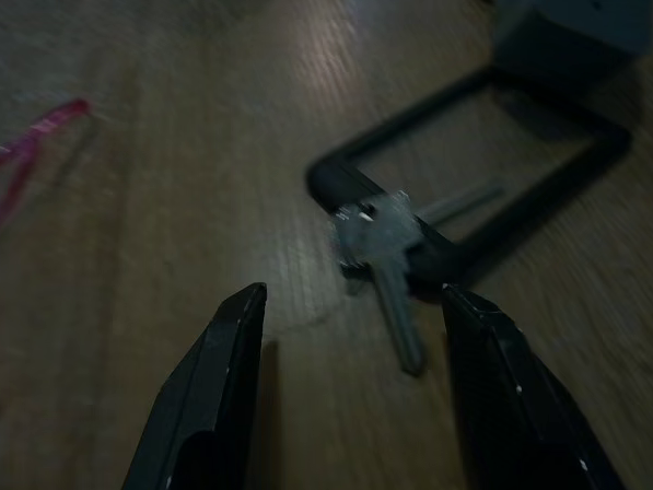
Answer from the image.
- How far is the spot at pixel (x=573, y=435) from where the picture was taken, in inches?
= 3
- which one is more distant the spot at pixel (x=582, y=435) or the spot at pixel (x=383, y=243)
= spot at pixel (x=383, y=243)
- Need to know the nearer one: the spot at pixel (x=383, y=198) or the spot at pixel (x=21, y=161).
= spot at pixel (x=383, y=198)
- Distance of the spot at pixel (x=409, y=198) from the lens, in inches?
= 6
